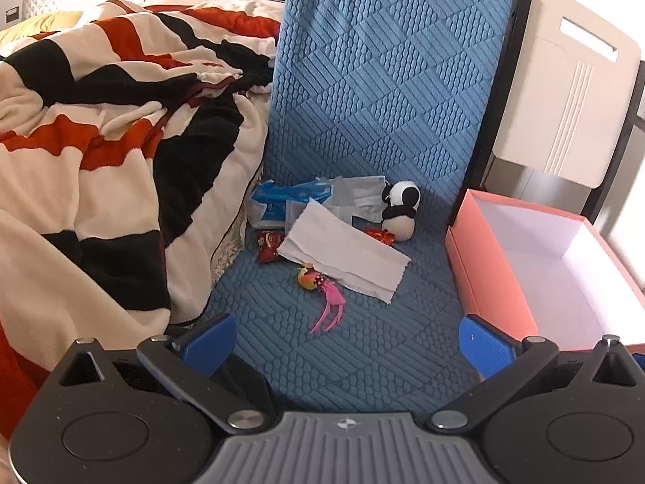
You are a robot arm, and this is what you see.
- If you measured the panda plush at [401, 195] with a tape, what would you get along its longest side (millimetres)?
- Approx. 103 millimetres.
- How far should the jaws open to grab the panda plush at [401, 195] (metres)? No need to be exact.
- Approx. 0.06 metres.
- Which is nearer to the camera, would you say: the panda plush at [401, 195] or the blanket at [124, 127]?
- The blanket.
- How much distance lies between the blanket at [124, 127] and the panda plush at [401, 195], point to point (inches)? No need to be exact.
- Approx. 17 inches.
